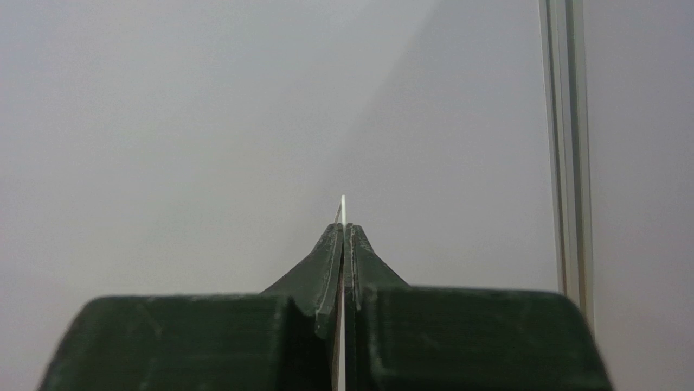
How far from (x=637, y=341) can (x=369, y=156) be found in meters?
0.380

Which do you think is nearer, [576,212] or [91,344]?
[91,344]

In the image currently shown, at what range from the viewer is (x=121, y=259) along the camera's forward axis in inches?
17.81

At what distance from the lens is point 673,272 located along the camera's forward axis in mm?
347

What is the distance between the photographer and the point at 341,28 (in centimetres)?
39.1

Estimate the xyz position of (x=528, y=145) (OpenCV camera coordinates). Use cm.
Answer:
(23.0, -6.0, 42.9)

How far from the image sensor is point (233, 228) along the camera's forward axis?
449 millimetres

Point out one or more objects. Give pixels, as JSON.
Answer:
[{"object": "thin white cable", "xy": [342, 204]}]

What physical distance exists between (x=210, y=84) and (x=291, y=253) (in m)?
0.229

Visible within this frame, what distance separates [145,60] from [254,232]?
0.238 metres

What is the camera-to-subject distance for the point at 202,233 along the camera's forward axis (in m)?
0.449

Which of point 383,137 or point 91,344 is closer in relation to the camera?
point 91,344

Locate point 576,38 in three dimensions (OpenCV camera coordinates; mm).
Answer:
(249, -166, 368)

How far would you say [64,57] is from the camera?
394 mm

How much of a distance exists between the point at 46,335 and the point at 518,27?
0.715 meters

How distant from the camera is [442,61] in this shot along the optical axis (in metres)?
0.401

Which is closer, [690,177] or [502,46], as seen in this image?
[690,177]

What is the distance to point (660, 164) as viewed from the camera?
33.9 cm
